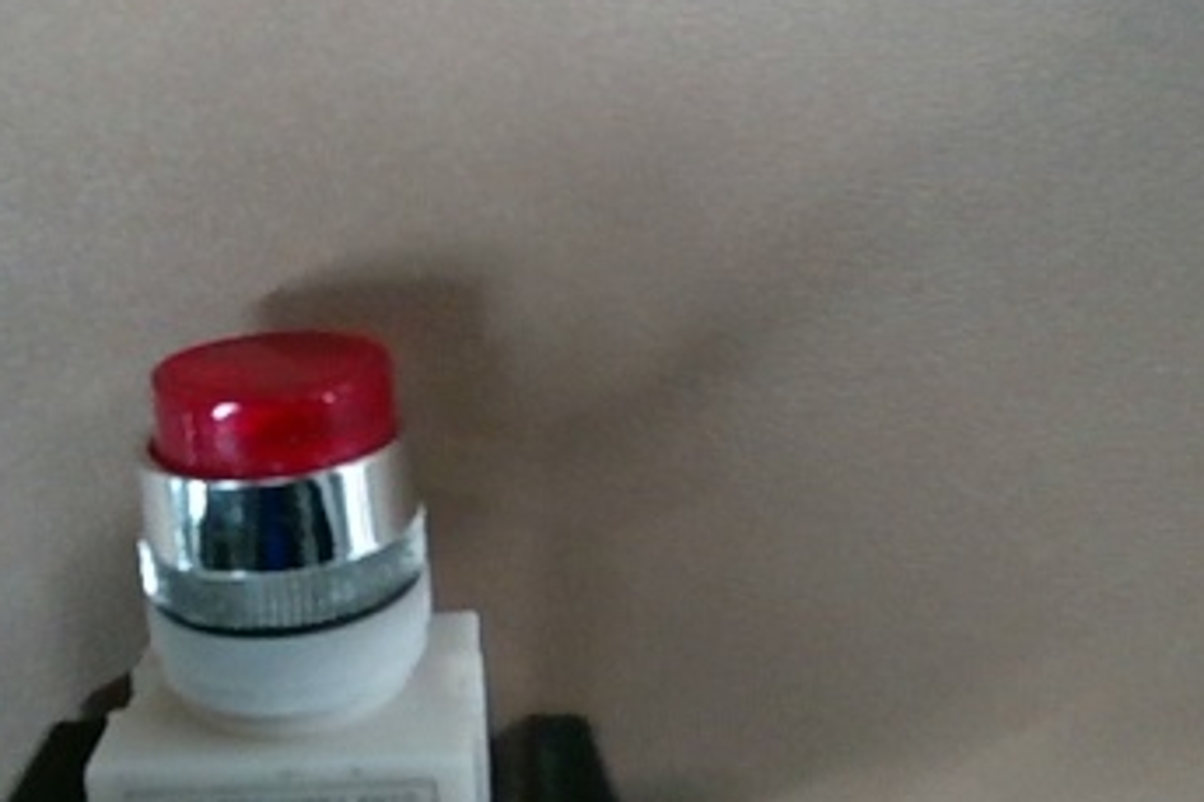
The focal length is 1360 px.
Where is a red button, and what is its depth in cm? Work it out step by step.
Position in the image: (267, 404)
Endpoints: (155, 406), (393, 406)
Apparent size = 393 - 155 = 238 px
Real size ≈ 2.2 cm
Depth = focal length × real size / apparent size = 1360 × 2.2 / 238 = 12.6 cm
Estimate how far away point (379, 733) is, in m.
0.127
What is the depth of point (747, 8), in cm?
13.4
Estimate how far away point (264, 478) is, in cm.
12.0
